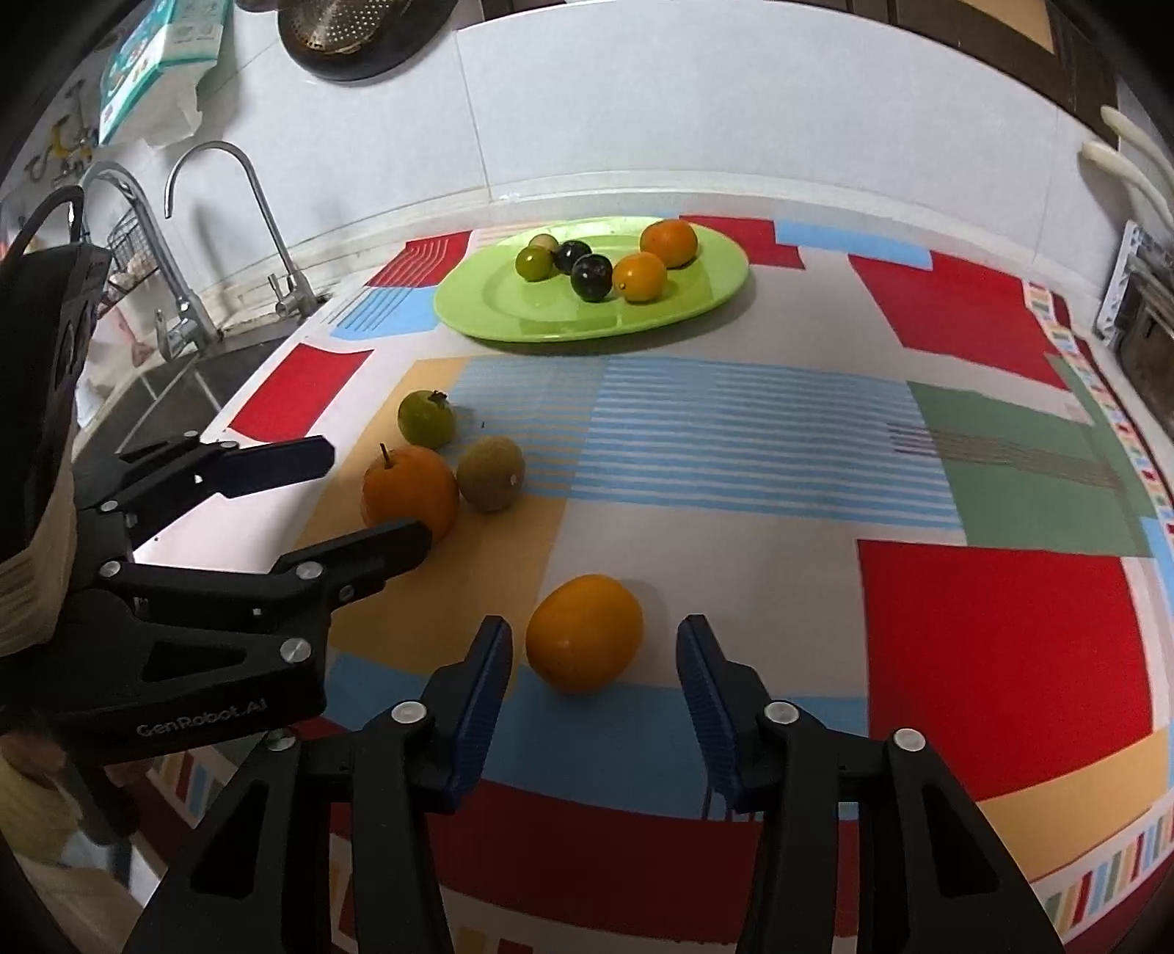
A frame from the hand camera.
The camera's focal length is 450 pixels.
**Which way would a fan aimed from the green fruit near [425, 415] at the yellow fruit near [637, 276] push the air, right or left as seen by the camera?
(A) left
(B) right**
(B)

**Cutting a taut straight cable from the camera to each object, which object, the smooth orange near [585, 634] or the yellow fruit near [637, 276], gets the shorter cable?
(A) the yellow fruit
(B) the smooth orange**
(B)

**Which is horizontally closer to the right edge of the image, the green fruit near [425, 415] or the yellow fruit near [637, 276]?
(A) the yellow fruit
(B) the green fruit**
(A)

